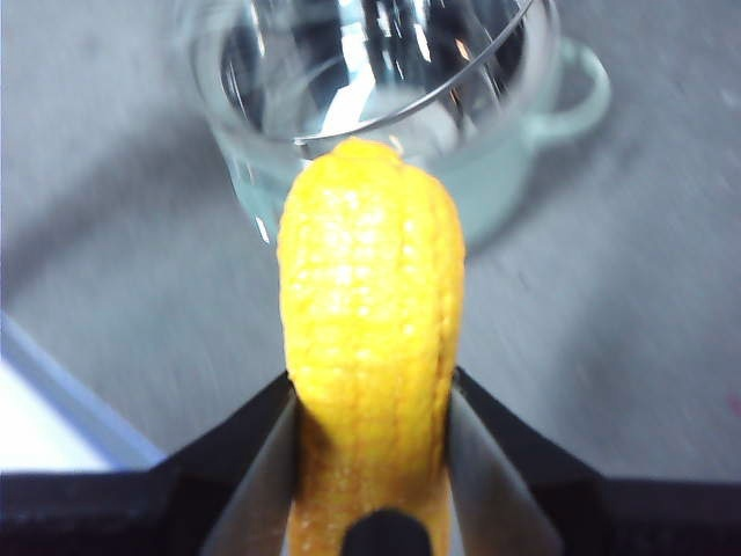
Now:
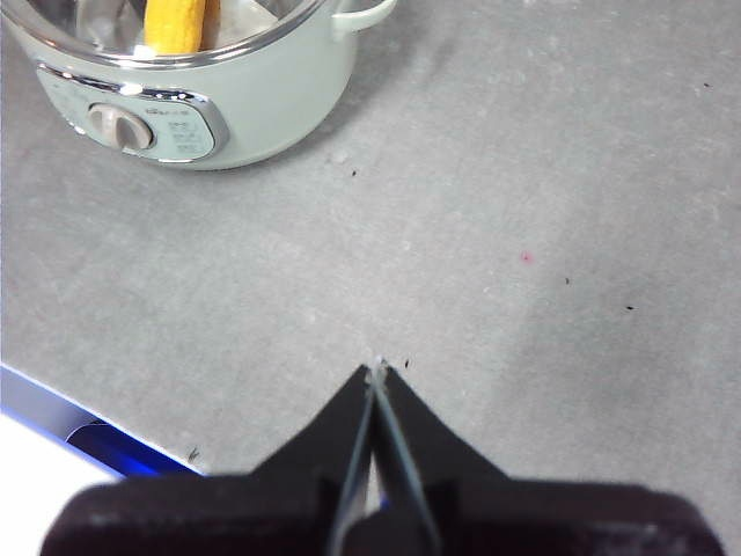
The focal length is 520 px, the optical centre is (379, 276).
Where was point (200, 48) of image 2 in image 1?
hidden
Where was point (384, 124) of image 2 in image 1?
[558, 227]
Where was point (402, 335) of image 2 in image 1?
hidden
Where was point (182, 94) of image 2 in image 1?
hidden
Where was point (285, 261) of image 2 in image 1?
hidden
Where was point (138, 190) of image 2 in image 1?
hidden
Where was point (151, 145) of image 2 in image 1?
hidden
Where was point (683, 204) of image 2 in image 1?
out of view
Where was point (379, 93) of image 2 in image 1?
[553, 193]
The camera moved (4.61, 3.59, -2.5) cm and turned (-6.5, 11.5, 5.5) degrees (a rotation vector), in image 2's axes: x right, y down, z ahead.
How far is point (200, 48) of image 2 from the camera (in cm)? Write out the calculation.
In image 1: hidden, so can't triangulate
Depth by eye ≈ 40.4 cm
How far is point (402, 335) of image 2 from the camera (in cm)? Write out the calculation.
In image 1: hidden, so can't triangulate
Depth by eye ≈ 40.0 cm
